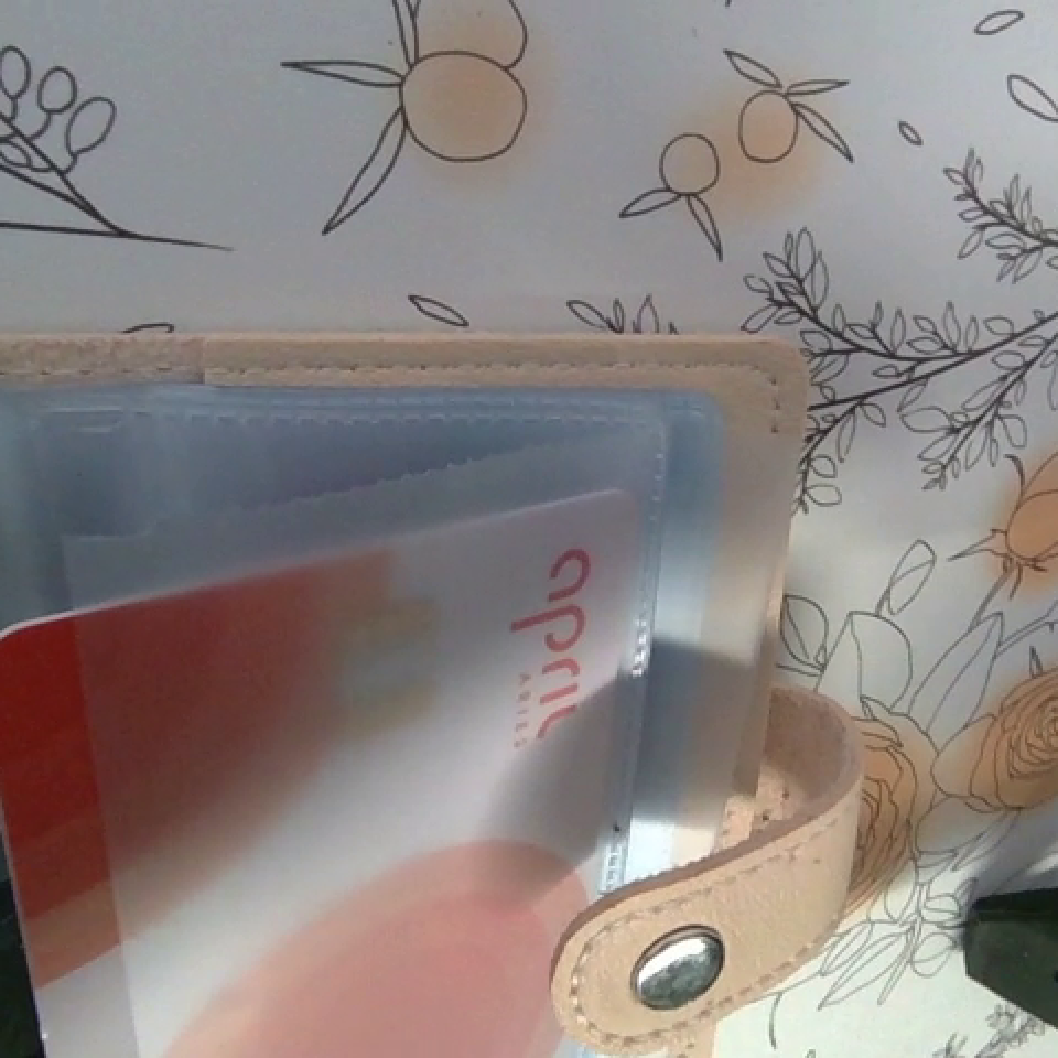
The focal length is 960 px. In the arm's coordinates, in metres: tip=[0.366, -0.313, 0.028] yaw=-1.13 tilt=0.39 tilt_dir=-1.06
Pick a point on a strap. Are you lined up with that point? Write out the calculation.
Strap: pixel (739, 913)
Going straight down, the gripper lands at: (635, 871)
Gap right in the image ≈ 0.009 m
Gap up in the image ≈ -0.004 m
Image right, in the arm's axes = (cos(yaw), sin(yaw)) = (cos(-1.13), sin(-1.13)) = (0.427, -0.904)
Image up, in the arm's axes = (-sin(yaw), cos(yaw)) = (0.904, 0.427)
Move = gap right × image right + gap up × image up = 0.009 × (0.427, -0.904) + (-0.004) × (0.904, 0.427) = (0.000, -0.010) m
New position = tip + move = (0.366, -0.313) + (0.000, -0.010) = (0.366, -0.323) m
Length of the move = √(0.000² + (-0.010)²) = 0.010 m
Lined up (within 0.02 m)? 0.010 < 0.02, so yes
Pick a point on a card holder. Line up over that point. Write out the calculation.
Card holder: pixel (109, 490)
Going straight down, the gripper lands at: (635, 871)
Gap right in the image ≈ -0.040 m
Gap up in the image ≈ 0.042 m
Image right, in the arm's axes = (cos(yaw), sin(yaw)) = (cos(-1.13), sin(-1.13)) = (0.427, -0.904)
Image up, in the arm's axes = (-sin(yaw), cos(yaw)) = (0.904, 0.427)
Move = gap right × image right + gap up × image up = -0.040 × (0.427, -0.904) + 0.042 × (0.904, 0.427) = (0.021, 0.054) m
New position = tip + move = (0.366, -0.313) + (0.021, 0.054) = (0.387, -0.259) m
Length of the move = √(0.021² + 0.054²) = 0.058 m
Lined up before the move (within 0.02 m)? 0.058 ≥ 0.02, so no
